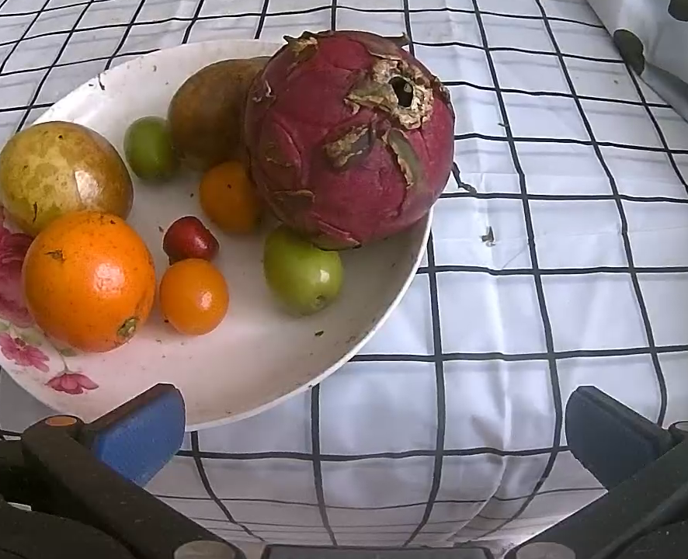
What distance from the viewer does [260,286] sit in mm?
229

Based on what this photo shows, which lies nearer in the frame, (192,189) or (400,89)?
(400,89)

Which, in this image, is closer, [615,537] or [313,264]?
[615,537]

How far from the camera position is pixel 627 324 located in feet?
0.733

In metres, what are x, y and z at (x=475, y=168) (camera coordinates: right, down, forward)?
(0.062, -0.052, 0.266)

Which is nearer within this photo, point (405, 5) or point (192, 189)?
point (192, 189)

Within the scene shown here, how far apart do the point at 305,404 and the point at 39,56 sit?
0.305 meters

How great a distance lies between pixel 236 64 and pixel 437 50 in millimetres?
137

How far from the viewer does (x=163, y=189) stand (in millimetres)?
258

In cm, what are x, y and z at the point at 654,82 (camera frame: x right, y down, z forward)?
(18.8, -11.9, 30.3)

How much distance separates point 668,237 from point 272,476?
20.6cm

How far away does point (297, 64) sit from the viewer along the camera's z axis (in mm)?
173

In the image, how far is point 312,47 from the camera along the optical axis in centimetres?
17.5

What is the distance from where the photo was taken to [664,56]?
30.0 centimetres

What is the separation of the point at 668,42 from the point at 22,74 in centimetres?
42.0

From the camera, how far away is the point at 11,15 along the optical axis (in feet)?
1.221

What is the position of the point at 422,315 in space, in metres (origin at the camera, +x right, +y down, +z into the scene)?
(0.031, 0.014, 0.228)

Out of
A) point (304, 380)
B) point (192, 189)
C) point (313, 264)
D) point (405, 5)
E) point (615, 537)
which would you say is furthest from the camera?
point (405, 5)

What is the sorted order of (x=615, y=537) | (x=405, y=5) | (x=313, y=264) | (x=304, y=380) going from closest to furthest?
(x=615, y=537) < (x=304, y=380) < (x=313, y=264) < (x=405, y=5)

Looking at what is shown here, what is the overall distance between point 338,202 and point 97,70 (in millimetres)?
236

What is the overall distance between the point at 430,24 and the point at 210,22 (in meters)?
0.141

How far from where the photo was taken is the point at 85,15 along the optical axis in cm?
36.1

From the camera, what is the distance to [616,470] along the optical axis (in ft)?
0.329
